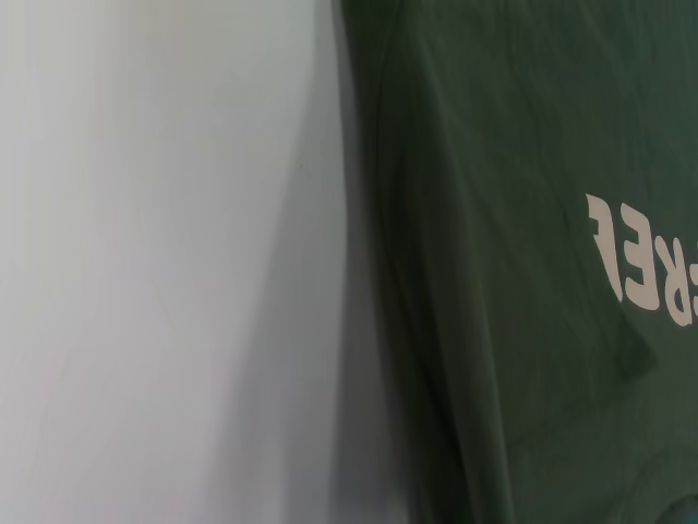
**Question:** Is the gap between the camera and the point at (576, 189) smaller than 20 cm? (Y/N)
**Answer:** N.

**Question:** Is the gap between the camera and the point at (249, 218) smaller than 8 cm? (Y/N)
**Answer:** N.

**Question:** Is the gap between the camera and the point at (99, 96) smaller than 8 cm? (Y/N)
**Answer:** N.

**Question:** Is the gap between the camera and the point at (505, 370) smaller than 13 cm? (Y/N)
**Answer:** N.

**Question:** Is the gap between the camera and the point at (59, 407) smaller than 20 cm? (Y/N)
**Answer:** Y.

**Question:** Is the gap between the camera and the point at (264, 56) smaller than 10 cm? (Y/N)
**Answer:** N.

